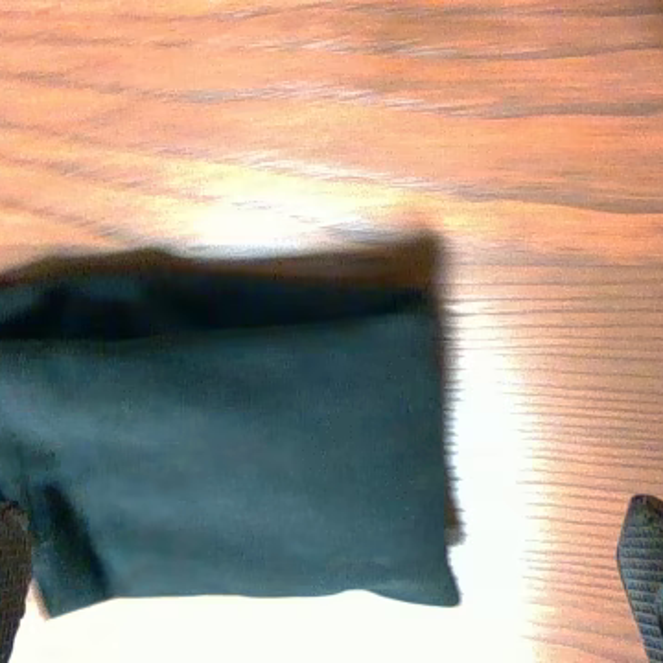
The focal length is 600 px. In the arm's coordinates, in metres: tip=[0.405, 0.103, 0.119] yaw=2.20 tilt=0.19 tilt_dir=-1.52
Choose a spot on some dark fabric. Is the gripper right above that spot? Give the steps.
Dark fabric: pixel (197, 413)
Going straight down, the gripper lands at: (376, 322)
Gap right in the image ≈ -0.063 m
Gap up in the image ≈ -0.036 m
Image right, in the arm's axes = (cos(yaw), sin(yaw)) = (cos(2.20), sin(2.20)) = (-0.589, 0.808)
Image up, in the arm's axes = (-sin(yaw), cos(yaw)) = (-0.808, -0.589)
Move = gap right · image right + gap up · image up = -0.063 · (-0.589, 0.808) + (-0.036) · (-0.808, -0.589) = (0.066, -0.030) m
New position = tip + move = (0.405, 0.103) + (0.066, -0.030) = (0.471, 0.073) m
Length of the move = √(0.066² + (-0.030)²) = 0.072 m
Lined up (within 0.02 m)? 0.072 ≥ 0.02, so no
